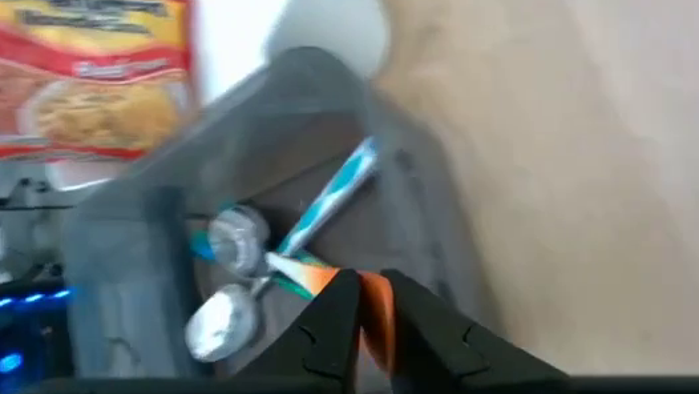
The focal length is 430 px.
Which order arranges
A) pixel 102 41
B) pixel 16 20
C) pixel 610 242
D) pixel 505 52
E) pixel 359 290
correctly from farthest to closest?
1. pixel 102 41
2. pixel 16 20
3. pixel 505 52
4. pixel 610 242
5. pixel 359 290

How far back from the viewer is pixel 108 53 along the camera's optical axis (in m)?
0.231

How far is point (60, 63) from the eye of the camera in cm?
21.6

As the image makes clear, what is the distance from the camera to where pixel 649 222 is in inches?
5.99

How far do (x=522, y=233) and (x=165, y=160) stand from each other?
0.165 m

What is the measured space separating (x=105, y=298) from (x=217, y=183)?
8.9 centimetres

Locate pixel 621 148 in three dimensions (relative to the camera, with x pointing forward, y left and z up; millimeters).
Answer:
(158, -96, 17)

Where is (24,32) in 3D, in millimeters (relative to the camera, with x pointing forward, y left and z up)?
(209, 165, 83)

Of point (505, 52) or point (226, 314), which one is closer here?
point (505, 52)

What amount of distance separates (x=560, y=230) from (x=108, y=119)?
0.224 meters

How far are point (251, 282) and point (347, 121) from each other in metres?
0.112

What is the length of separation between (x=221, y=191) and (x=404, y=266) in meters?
0.122

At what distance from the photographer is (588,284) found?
0.162 metres

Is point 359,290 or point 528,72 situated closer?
point 359,290

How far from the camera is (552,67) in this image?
0.171 metres

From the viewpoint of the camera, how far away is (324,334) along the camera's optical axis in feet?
0.229

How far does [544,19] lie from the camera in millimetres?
173

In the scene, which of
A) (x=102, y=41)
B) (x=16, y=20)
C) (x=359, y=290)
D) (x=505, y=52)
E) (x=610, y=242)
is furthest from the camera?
(x=102, y=41)

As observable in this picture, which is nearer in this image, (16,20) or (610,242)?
(610,242)

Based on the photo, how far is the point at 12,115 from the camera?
7.96 inches

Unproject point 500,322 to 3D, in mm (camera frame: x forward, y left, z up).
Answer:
(178, -61, -52)

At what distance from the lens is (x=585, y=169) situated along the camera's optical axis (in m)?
0.164

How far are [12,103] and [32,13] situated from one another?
4.8 cm
